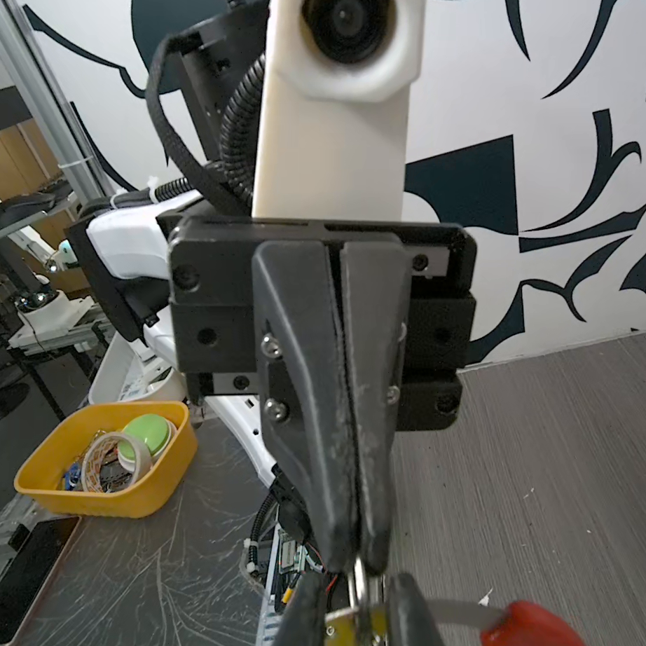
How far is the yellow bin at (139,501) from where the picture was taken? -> 61.8 cm.
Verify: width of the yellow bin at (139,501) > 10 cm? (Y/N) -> Y.
